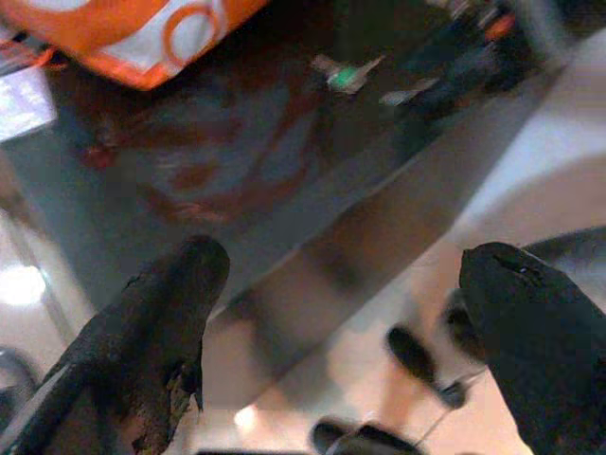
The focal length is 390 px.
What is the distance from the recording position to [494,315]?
82 mm

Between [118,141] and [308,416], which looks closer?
[118,141]

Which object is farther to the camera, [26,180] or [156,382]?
[26,180]

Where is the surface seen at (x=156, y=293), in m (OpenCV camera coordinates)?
(-0.027, 0.012, 0.069)

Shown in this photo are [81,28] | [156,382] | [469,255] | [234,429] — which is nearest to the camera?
[156,382]

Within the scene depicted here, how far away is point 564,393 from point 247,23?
0.42 m

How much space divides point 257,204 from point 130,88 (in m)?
0.18

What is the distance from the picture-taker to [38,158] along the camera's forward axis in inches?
13.42

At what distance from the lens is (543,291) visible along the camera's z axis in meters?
0.07

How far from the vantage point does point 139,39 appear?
0.32 meters

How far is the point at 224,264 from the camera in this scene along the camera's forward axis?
0.333 feet

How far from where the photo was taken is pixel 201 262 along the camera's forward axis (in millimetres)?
87

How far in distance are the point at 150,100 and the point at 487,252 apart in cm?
35.2

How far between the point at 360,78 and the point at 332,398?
0.65m

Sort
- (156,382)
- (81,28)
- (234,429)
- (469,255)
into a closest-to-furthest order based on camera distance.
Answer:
(156,382) < (469,255) < (81,28) < (234,429)

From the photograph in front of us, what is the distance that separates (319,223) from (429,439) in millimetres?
637

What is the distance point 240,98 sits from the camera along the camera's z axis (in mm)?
356

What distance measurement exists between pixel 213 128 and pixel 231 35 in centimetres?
11.4

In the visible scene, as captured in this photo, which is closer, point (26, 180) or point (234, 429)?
point (26, 180)

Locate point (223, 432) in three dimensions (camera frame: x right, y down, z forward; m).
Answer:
(-0.149, 0.363, 0.684)

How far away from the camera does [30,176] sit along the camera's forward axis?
336 millimetres

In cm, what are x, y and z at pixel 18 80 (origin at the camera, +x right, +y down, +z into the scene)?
(-28.1, -14.5, 37.1)

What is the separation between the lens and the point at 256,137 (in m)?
0.34
